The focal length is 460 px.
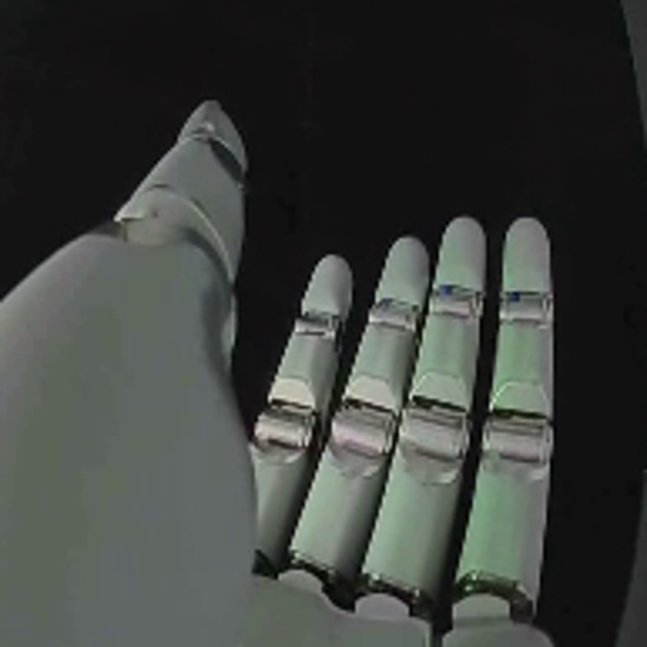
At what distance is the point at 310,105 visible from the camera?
2.244ft

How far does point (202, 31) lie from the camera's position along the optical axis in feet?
2.352

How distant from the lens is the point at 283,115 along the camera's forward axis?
0.687 m

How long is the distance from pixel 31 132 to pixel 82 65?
5.81 inches

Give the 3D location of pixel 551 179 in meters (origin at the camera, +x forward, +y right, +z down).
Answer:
(0.635, 0.338, -0.160)

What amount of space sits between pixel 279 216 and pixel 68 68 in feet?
1.649

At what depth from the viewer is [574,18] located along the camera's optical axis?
64.6 centimetres

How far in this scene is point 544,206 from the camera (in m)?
0.634

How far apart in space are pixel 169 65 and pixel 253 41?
0.499ft

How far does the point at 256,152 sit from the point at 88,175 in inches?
12.04

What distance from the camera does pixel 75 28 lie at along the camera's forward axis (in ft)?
2.464

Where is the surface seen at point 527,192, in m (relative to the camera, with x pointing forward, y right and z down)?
(0.638, 0.300, -0.144)

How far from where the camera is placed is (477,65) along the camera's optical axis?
66.0 cm

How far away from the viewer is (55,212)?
28.07 inches

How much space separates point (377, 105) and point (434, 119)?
0.086 meters

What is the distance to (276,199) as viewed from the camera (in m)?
0.676

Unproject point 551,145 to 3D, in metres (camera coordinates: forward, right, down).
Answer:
(0.639, 0.346, -0.200)

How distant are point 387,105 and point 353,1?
16.2cm
